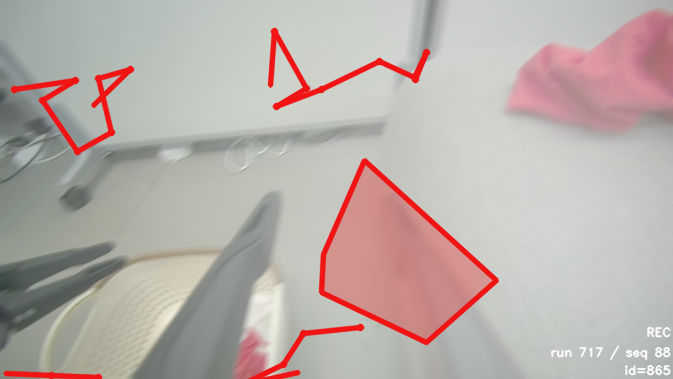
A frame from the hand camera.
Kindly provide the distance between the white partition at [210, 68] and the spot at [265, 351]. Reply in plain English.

They're about 62.1 cm apart.

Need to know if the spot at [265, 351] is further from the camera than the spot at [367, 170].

No.

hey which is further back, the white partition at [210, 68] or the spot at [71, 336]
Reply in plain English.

Farther: the white partition at [210, 68]

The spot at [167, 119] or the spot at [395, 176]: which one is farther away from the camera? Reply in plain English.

My answer is the spot at [167, 119].

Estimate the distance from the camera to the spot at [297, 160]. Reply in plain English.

76.4 cm or so.

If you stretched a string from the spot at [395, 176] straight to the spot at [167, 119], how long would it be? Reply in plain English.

Just about 68.6 cm.

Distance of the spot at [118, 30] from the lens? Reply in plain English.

54.6 cm, roughly.

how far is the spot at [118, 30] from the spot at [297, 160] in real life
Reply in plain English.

Estimated: 51.0 cm.

